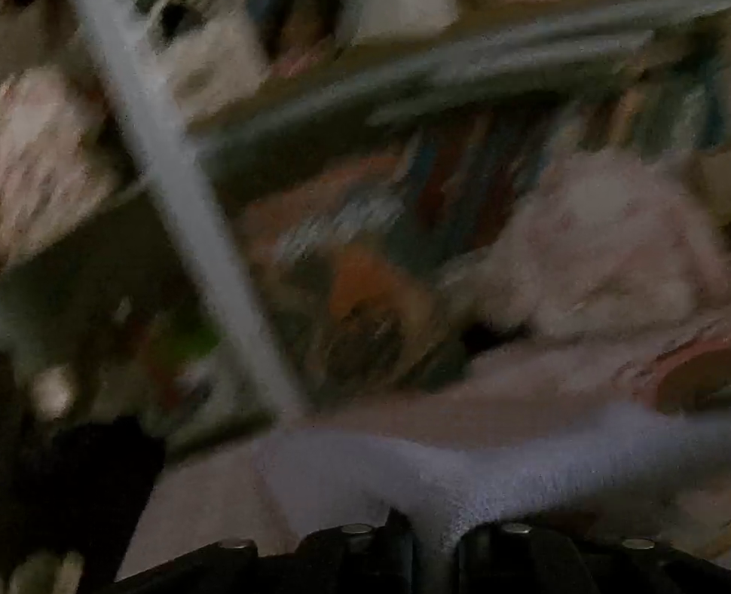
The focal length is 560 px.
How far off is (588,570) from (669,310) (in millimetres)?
466

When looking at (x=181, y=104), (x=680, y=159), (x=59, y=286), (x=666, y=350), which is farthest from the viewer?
(x=59, y=286)

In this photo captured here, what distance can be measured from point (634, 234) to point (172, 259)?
58.3cm

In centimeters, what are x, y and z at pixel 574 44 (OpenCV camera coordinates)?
(18.4, -24.0, 46.1)

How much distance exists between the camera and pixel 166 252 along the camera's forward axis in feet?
2.46

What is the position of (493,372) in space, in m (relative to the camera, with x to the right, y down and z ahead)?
(0.122, 0.072, 0.529)

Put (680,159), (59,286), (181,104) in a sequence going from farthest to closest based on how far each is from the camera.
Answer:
(59,286) → (680,159) → (181,104)

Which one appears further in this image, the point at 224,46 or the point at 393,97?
the point at 393,97

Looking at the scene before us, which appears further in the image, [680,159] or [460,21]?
[680,159]

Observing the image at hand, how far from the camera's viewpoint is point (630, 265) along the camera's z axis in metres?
0.47

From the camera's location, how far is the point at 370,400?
551 mm

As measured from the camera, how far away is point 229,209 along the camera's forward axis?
0.54 meters

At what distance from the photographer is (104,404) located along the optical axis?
676mm

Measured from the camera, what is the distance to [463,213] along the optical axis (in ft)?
2.02

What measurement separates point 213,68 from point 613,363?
46.3 cm

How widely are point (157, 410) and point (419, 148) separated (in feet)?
1.48

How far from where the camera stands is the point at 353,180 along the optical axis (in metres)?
0.51

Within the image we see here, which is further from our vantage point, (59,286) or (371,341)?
(59,286)

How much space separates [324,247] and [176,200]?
15.3cm

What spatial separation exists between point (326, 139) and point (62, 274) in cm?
44.7

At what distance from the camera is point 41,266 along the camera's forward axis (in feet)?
2.45

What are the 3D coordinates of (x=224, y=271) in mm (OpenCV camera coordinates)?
(-140, -27, 548)

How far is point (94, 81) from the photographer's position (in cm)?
51.7
